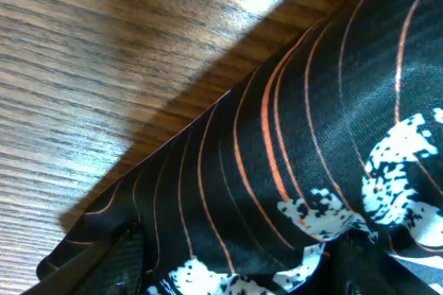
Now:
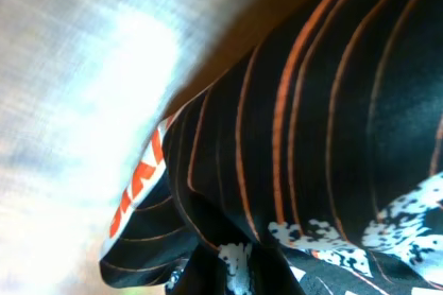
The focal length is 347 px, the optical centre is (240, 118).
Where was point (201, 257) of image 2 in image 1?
on the gripper
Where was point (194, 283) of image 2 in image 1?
on the gripper
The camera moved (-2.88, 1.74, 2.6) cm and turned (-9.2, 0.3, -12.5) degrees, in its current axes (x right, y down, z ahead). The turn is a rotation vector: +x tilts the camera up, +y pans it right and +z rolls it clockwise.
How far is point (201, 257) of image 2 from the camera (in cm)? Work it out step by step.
Same point in image 1: it moves with the camera, so can't triangulate
Depth: about 7.2 cm
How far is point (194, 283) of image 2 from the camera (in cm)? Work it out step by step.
Same point in image 1: it moves with the camera, so can't triangulate
Depth: about 6.1 cm
